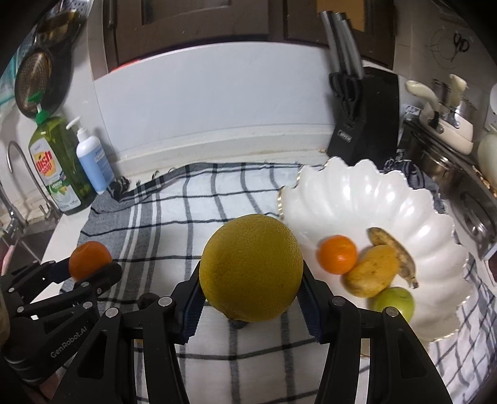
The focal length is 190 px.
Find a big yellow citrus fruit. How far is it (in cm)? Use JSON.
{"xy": [251, 263], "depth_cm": 8.0}
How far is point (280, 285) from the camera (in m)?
0.080
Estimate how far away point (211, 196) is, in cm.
31.7
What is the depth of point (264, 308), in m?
0.079
